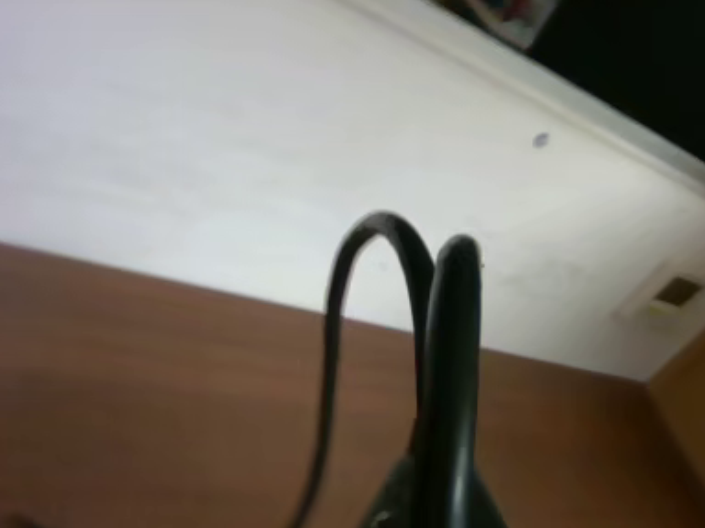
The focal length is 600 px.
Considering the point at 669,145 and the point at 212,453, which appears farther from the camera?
the point at 669,145

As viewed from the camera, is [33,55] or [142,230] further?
[142,230]

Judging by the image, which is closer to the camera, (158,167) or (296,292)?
(158,167)

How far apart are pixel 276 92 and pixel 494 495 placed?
20.21 inches

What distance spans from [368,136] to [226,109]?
5.48 inches

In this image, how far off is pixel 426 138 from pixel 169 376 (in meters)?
0.356

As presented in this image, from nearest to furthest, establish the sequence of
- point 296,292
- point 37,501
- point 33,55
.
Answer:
point 37,501 → point 33,55 → point 296,292

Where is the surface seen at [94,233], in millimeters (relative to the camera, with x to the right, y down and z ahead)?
(-259, -30, 655)

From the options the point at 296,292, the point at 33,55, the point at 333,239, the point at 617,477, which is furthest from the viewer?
the point at 617,477

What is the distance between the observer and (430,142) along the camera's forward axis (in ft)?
2.103

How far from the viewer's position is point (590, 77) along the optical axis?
0.670 m

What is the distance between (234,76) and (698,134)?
605 mm

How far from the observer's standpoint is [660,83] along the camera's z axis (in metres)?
0.690

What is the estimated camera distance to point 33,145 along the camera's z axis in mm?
581

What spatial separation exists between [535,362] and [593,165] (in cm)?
37.8

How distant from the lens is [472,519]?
70mm

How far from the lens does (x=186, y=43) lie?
537 mm

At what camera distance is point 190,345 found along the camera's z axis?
0.654 metres

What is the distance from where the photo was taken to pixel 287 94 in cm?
58.2

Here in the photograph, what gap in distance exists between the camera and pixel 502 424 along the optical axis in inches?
31.13

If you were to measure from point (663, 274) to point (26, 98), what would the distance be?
827 millimetres

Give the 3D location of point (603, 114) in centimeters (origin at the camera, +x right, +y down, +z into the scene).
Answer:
(30.3, -18.2, 68.7)

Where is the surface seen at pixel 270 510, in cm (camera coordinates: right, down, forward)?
(-7.3, 22.6, 55.5)
